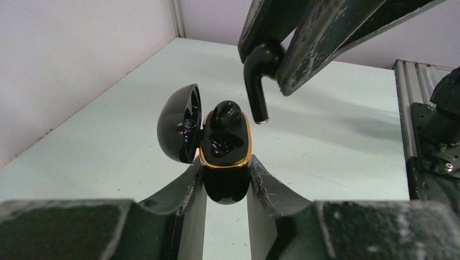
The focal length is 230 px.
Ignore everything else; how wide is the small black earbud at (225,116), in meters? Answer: 0.016
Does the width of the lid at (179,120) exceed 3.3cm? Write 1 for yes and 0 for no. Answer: 0
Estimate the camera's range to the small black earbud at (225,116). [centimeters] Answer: 10.8
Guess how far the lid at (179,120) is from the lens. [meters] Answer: 0.095
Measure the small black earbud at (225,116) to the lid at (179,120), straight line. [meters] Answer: 0.023
